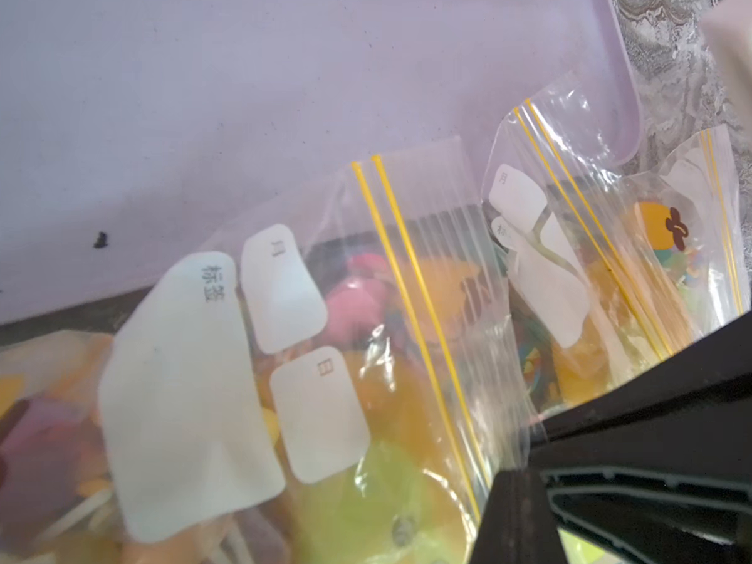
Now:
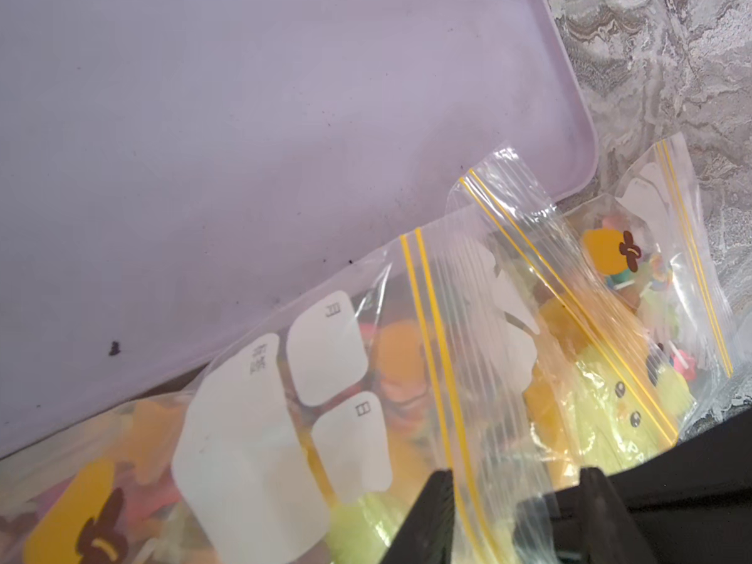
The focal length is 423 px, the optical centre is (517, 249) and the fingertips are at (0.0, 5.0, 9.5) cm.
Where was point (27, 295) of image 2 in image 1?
[5, 160]
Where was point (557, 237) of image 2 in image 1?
[609, 191]
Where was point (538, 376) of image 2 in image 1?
[581, 339]
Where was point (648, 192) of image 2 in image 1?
[694, 174]
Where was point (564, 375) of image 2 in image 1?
[606, 345]
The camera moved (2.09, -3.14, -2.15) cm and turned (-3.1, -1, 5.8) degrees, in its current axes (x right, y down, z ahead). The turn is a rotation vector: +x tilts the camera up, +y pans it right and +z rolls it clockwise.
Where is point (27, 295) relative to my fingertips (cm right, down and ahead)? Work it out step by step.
Match in image 1: (5, 160)
Lens distortion: small
Corrected for the turn = (5, 160) rotated by (3.1, 1, -5.8) degrees = (11, 190)
Shift in y = 190 − 295 = -105 px
Pixels from centre = 190 − 249 = -59 px
Depth = (focal length × move down − pixels from centre × move ahead) / shift = (423 × (-3.14) − (-59) × (-2.15)) / (-105) = (-1328.22 − 126.85) / (-105) = -1455.07 / (-105) = 13.9 cm
Right of the camera = (x − centre x) × depth / focal length = (27 − 517) × 13.9 / 423 = -16.1 cm
Down from the camera = (y − centre y) × depth / focal length = (295 − 249) × 13.9 / 423 = 1.5 cm
From the fingertips = (right, down, depth) − fingertips = (-16.1, 1.5, 13.9) − (0.0, 5.0, 9.5) = (-16.1, -3.5, 4.4) cm
Between the fingers? no
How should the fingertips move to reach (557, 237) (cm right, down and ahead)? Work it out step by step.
Match in image 1: (609, 191)
Lens distortion: small
Corrected for the turn = (609, 191) rotated by (3.1, 1, -5.8) degrees = (610, 158)
Shift in y = 158 − 237 = -79 px
Pixels from centre = 158 − 249 = -91 px
Depth = (focal length × move down − pixels from centre × move ahead) / shift = (423 × (-3.14) − (-91) × (-2.15)) / (-79) = (-1328.22 − 195.65) / (-79) = -1523.87 / (-79) = 19.3 cm
Right of the camera = (x − centre x) × depth / focal length = (557 − 517) × 19.3 / 423 = 1.8 cm
Down from the camera = (y − centre y) × depth / focal length = (237 − 249) × 19.3 / 423 = -0.5 cm
From the fingertips = (right, down, depth) − fingertips = (1.8, -0.5, 19.3) − (0.0, 5.0, 9.5) = (1.8, -5.5, 9.8) cm
Between the fingers? no
